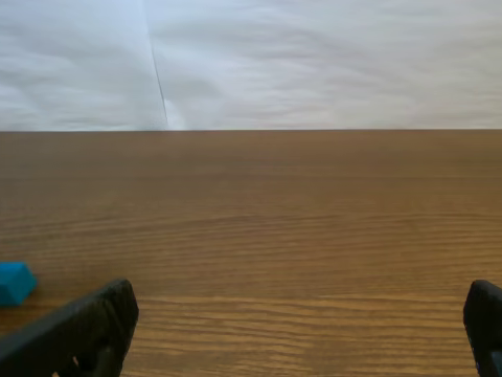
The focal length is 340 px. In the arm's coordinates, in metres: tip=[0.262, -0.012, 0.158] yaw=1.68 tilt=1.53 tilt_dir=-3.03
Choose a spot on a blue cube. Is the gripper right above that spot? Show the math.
Blue cube: at (6, 283)
Spot straight below the gripper: below the picture
Gap right in the picture ~ -0.256 m
Gap up in the picture ~ 0.139 m
Picture right, in the arm's axes = (cos(yaw), sin(yaw)) = (cos(1.68), sin(1.68)) = (-0.109, 0.994)
Picture up, in the arm's axes = (-sin(yaw), cos(yaw)) = (-0.994, -0.109)
Move = gap right * picture right + gap up * picture up = -0.256 * (-0.109, 0.994) + 0.139 * (-0.994, -0.109) = (-0.110, -0.270) m
Target = tip + move = (0.262, -0.012) + (-0.110, -0.270) = (0.152, -0.282) m
Length of the move = sqrt((-0.110)**2 + (-0.270)**2) = 0.292 m
Lined up (within 0.02 m)? 0.292 >= 0.02, so no
